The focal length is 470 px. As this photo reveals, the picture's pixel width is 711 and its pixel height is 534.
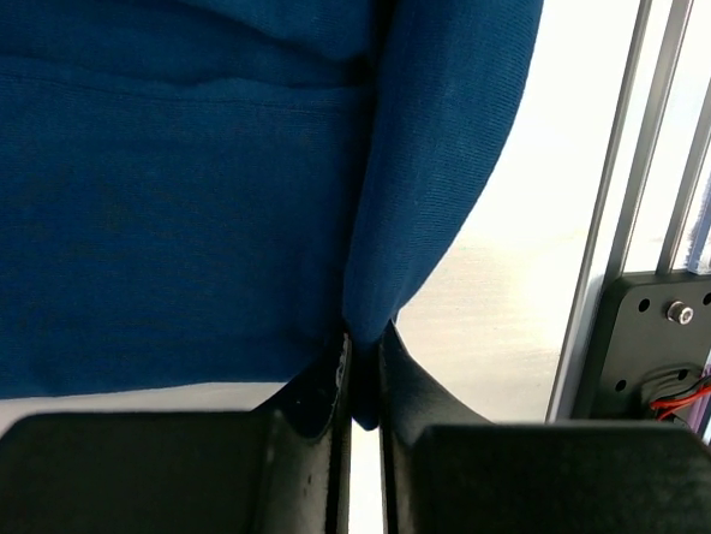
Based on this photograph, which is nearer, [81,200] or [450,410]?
[450,410]

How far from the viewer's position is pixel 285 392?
91 mm

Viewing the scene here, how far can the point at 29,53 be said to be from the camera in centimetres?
11.2

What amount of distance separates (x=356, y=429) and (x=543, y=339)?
0.089m

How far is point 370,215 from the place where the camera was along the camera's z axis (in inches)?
5.00

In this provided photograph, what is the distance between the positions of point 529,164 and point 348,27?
0.267 feet

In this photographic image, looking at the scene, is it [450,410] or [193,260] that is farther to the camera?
[193,260]

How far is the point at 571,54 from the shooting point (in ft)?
0.524

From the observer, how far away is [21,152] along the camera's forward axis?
0.117m

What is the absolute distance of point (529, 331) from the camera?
19.6 centimetres

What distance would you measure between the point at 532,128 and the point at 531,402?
4.79 inches

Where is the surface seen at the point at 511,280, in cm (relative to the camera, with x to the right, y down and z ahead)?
(6.2, 0.6, 18.4)

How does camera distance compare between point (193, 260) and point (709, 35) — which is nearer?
point (193, 260)

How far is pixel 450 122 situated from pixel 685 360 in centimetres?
18.7

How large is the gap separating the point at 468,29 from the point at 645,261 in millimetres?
145

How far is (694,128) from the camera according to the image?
186mm

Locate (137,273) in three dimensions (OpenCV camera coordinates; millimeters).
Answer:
(-62, 2, 136)

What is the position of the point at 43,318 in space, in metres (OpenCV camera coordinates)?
(-0.086, 0.014, 0.131)

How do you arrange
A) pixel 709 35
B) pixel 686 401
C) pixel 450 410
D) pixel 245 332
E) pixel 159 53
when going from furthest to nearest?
1. pixel 686 401
2. pixel 709 35
3. pixel 245 332
4. pixel 159 53
5. pixel 450 410

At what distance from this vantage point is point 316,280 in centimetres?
15.2

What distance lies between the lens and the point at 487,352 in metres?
0.193

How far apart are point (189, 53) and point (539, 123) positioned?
4.59 inches

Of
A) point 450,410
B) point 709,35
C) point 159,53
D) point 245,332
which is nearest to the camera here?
point 450,410
